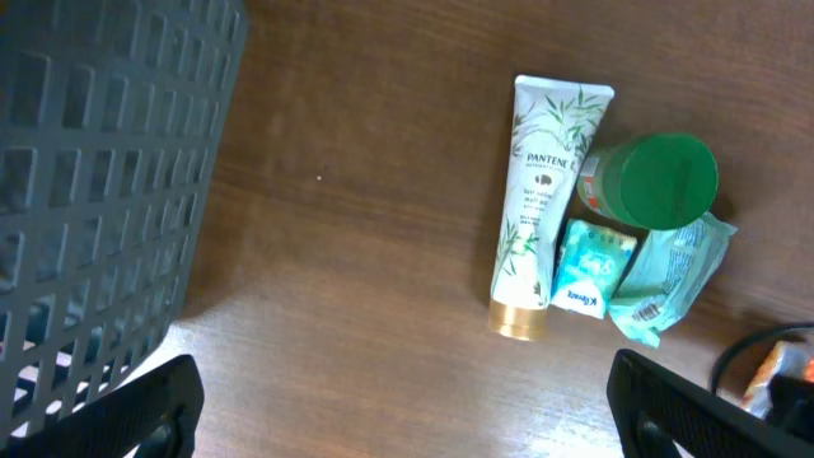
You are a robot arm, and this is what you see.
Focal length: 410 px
If the camera pans right, does the tube at (561, 107) leave the frame earlier or later than whatever is at the centre right now?
later

Which half of a mirrored copy of this photo contains the green-lidded jar at (649, 178), left or right?
left

Which way does the pale green pouch at (679, 258) travel if it's shoved inward, toward the photo's middle, right or left?
left

